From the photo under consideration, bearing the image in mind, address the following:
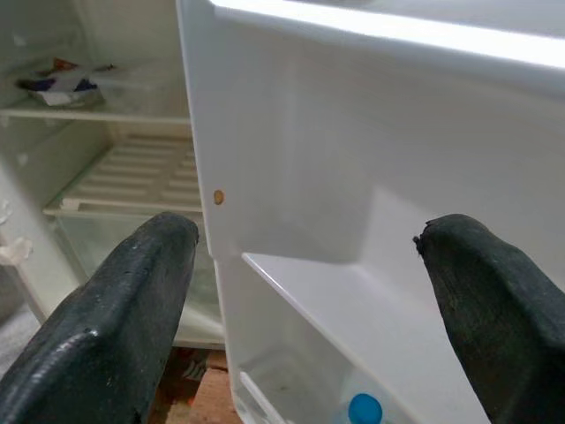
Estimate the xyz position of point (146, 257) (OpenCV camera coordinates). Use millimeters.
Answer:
(-27, 10, 70)

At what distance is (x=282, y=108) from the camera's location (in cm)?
28.2

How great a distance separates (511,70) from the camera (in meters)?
0.11

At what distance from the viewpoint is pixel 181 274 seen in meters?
0.09

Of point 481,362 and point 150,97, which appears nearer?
point 481,362

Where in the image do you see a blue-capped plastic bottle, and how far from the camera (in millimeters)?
[365, 410], 339 millimeters

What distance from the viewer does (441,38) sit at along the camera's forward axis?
12.2cm

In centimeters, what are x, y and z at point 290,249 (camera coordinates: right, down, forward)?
(0.7, 3.8, 32.6)

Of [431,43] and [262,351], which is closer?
[431,43]

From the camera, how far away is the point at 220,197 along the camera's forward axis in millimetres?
299

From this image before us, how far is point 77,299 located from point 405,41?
5.22 inches

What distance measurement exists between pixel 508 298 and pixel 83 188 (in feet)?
2.27

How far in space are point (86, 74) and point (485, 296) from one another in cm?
60.7

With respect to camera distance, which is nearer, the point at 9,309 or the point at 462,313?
the point at 462,313

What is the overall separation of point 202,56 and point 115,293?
0.675 ft

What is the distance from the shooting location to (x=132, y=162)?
713 millimetres

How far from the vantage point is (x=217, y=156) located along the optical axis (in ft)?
0.91

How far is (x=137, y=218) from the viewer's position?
0.60 metres
